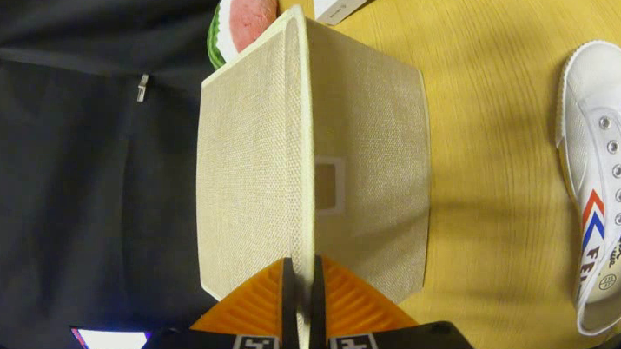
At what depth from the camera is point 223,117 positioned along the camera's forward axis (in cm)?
25.5

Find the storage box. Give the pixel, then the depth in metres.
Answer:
(373, 167), 0.208 metres

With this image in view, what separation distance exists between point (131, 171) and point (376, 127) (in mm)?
966

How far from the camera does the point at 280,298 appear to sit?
0.367 feet

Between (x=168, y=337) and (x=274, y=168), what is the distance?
129 millimetres

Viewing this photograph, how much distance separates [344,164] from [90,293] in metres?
1.030

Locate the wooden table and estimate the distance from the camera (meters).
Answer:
(491, 63), 0.220 meters

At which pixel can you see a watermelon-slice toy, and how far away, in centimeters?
(241, 22), 43.9 centimeters

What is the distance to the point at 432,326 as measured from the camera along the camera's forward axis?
0.249ft

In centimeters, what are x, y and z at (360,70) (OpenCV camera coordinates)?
(3.8, -8.9, 20.0)

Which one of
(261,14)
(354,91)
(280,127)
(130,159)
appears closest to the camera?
(280,127)

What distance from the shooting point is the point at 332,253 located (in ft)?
0.581

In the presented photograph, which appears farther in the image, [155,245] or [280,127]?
[155,245]

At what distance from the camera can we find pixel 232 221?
0.752 feet

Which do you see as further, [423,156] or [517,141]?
[423,156]

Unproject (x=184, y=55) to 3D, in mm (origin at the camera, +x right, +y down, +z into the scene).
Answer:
(-464, -489, 882)

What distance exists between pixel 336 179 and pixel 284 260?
2.60 inches

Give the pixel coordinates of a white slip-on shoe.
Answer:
[612,185]

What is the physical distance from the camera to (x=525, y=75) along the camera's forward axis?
19.2cm

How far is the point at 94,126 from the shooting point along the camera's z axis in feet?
2.647

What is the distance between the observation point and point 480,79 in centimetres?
23.3
